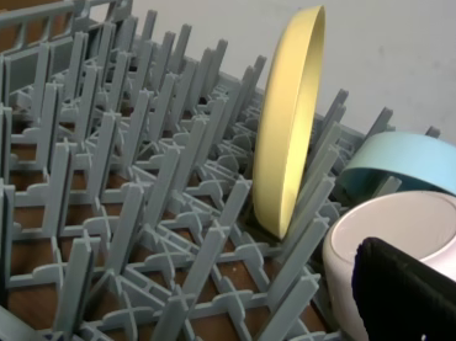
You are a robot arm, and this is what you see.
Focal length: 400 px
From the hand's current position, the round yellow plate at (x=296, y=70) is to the right.
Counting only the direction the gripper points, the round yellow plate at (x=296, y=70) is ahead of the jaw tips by 0.163 metres.
